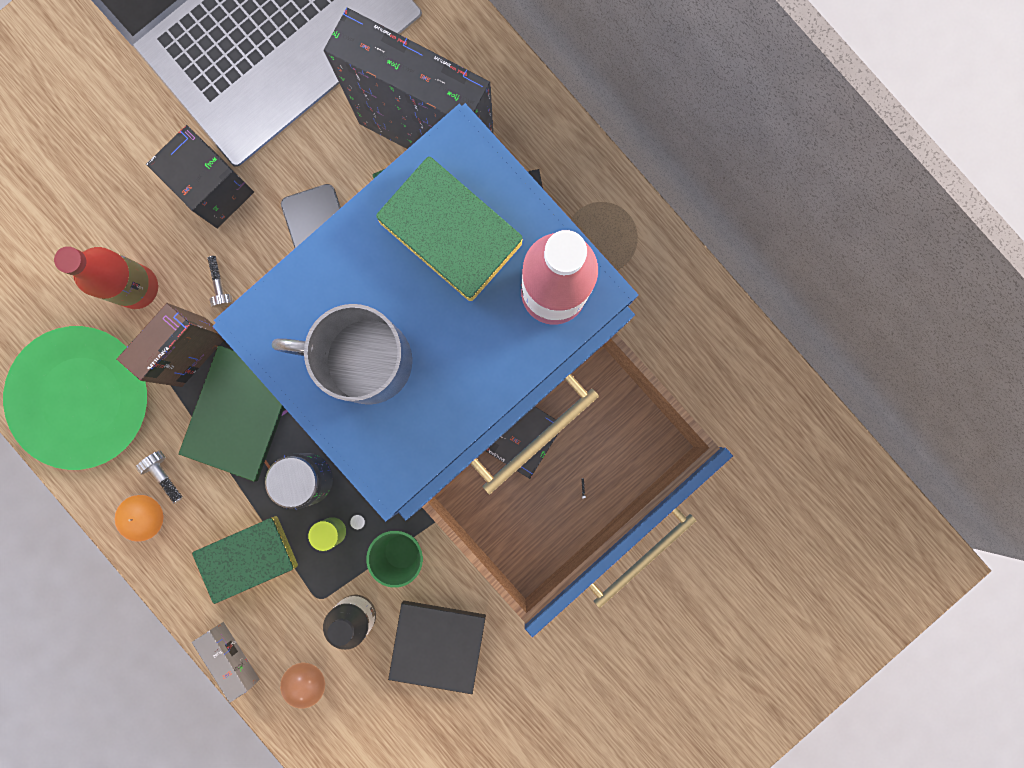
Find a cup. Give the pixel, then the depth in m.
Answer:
[394, 559], 1.481 m

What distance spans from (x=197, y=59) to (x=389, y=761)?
95.6cm

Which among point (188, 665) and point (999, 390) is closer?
point (999, 390)

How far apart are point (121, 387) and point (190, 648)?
0.353 meters

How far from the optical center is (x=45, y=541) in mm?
2155

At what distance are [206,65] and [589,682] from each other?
3.134 ft

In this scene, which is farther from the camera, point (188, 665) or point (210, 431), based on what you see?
point (188, 665)

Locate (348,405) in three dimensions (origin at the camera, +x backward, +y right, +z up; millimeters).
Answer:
(-1037, -149, -20)

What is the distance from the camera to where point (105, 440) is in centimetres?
148.2

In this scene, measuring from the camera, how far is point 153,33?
1505 millimetres

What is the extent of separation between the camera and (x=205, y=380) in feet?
4.840

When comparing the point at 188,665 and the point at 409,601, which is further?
the point at 188,665

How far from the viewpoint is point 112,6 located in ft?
4.769

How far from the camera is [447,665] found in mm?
1450

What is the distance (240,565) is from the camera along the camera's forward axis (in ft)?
4.748

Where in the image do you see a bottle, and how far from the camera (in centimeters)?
[558, 277], 84.2 centimeters

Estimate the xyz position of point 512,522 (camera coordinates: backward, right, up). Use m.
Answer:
(-1.327, 0.001, -0.162)

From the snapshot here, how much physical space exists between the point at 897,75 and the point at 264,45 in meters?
1.287

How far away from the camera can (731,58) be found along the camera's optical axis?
1084 millimetres
